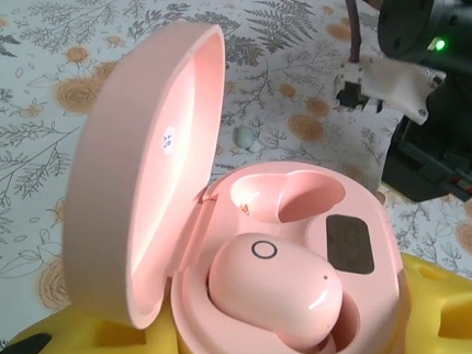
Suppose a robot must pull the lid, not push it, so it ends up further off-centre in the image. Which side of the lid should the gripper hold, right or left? left
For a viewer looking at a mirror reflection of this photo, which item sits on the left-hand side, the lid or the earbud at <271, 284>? the earbud
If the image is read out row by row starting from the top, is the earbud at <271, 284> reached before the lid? no
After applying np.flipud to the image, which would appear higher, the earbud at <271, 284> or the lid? the earbud
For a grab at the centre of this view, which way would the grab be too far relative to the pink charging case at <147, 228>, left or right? right
